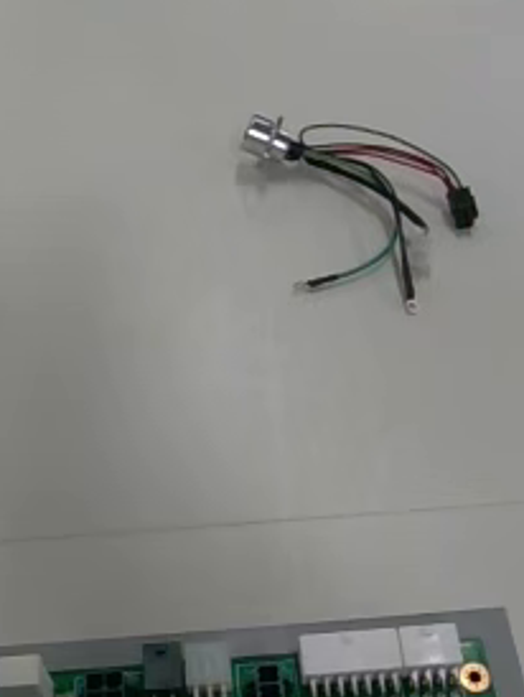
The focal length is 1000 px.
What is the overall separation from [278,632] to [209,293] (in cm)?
33.3

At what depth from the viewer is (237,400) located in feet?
1.894

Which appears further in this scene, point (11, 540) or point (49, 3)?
point (49, 3)

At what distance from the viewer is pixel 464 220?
2.171 feet

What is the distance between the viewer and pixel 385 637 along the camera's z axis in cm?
31.7

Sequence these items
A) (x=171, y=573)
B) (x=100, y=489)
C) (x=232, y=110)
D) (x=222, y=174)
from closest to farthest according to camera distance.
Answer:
(x=171, y=573) < (x=100, y=489) < (x=222, y=174) < (x=232, y=110)

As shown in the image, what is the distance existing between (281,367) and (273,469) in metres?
0.072

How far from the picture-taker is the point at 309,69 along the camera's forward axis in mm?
791

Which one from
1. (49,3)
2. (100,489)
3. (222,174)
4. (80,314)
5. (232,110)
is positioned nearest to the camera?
(100,489)

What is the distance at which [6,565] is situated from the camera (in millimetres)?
508

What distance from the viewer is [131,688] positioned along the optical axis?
0.316 m

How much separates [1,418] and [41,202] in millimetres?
189

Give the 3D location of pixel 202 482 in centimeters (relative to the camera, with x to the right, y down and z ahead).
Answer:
(-3.3, 7.2, 54.1)

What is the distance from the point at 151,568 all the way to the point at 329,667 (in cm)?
21.1

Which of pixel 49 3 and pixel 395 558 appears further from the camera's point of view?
pixel 49 3

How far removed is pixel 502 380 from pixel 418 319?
6.4cm

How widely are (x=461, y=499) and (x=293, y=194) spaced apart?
0.259 m

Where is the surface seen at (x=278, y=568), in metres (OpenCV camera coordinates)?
(0.008, 0.111, 0.506)

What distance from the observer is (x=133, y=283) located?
0.640m

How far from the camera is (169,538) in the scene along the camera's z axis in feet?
1.699

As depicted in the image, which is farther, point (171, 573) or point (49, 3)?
point (49, 3)

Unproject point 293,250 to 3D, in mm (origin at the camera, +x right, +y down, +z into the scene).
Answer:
(20, -64, 658)

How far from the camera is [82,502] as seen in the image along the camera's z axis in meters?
0.533
